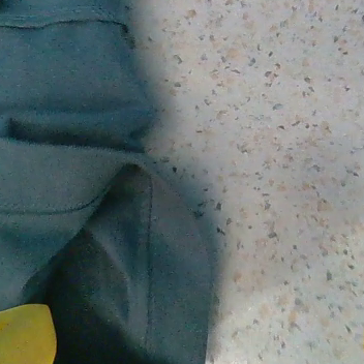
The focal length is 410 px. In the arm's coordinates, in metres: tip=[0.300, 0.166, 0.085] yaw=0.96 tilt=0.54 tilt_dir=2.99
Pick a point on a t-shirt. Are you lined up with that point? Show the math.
T-shirt: pixel (26, 160)
Going straight down, the gripper lands at: (254, 264)
Offset right in the picture ≈ -0.068 m
Offset up in the picture ≈ 0.040 m
Picture right, in the arm's axes = (cos(yaw), sin(yaw)) = (cos(0.96), sin(0.96)) = (0.574, 0.819)
Picture up, in the arm's axes = (-sin(yaw), cos(yaw)) = (-0.819, 0.574)
Move = offset right * picture right + offset up * picture up = -0.068 * (0.574, 0.819) + 0.040 * (-0.819, 0.574) = (-0.072, -0.033) m
Goal = tip + move = (0.300, 0.166) + (-0.072, -0.033) = (0.228, 0.133) m
Length of the move = sqrt((-0.072)^2 + (-0.033)^2) = 0.079 m
Lined up (within 0.02 m)? 0.079 >= 0.02, so no
